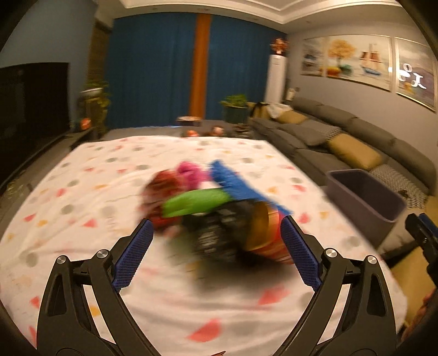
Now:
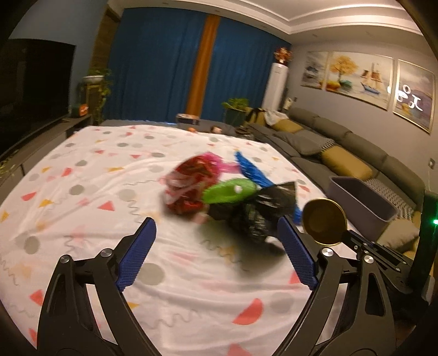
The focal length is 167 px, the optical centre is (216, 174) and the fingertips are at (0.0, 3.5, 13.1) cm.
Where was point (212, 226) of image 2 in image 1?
[183, 240]
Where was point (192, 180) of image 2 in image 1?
[161, 195]
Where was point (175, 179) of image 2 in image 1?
[146, 194]
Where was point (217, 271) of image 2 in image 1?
[178, 287]
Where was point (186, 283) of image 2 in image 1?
[148, 297]
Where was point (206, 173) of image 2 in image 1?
[174, 187]
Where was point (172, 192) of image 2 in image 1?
[144, 208]
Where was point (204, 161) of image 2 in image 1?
[170, 176]
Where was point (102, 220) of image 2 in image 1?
[85, 236]
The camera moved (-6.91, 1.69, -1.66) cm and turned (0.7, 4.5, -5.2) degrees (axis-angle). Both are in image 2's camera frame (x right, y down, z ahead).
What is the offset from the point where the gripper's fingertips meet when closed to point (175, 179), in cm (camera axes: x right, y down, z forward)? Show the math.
In image 1: (146, 194)
Lens distortion: too large to triangulate
Depth ~ 24.8 cm
Right of the camera ~ -6.3 cm
Down from the camera ~ 0.7 cm
Offset = (right, down, depth) - fingertips = (-6.3, 0.7, 24.8) - (0.0, 3.5, 13.1) = (-6.3, -2.8, 11.7) cm
Between the fingers? no
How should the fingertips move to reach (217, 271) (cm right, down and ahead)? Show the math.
In image 1: (178, 287)
Lens distortion: too large to triangulate
Depth ~ 17.0 cm
Right of the camera ~ 0.1 cm
Down from the camera ~ 11.2 cm
Offset = (right, down, depth) - fingertips = (0.1, 11.2, 17.0) - (0.0, 3.5, 13.1) = (0.1, 7.7, 3.9) cm
Between the fingers? no
